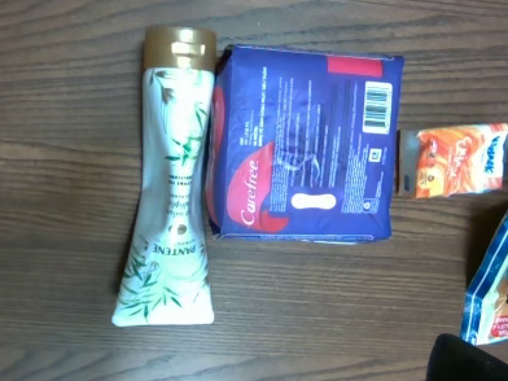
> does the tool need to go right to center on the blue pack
Yes
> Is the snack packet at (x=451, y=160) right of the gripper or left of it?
Right
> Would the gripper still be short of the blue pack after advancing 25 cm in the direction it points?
No
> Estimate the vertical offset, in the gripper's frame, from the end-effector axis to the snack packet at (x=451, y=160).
3.1 cm down
